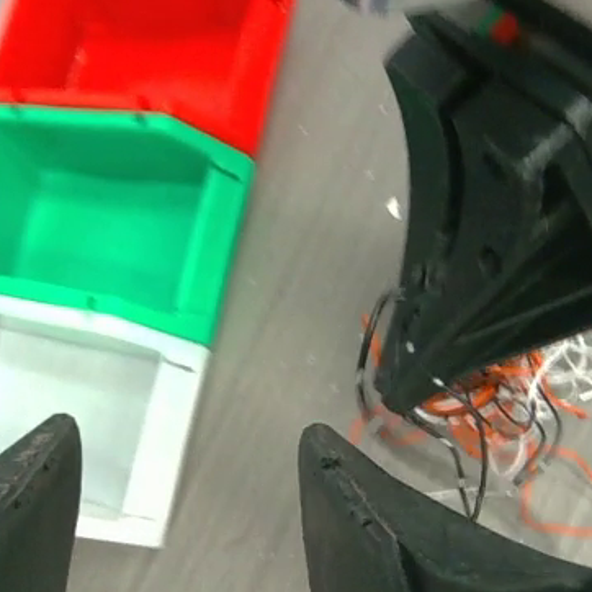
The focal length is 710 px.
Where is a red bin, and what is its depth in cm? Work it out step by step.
Position in the image: (143, 28)
Edges: (6, 4), (279, 59)
Apparent size = √((279 - 6)² + (59 - 4)²) = 278 px
Real size ≈ 18.4 cm
Depth = focal length · real size / apparent size = 710 · 18.4 / 278 = 47.0 cm
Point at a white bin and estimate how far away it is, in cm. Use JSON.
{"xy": [7, 360], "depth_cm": 49.9}
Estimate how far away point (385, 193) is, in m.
0.44
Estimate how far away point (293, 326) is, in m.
0.44
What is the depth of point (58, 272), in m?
0.50
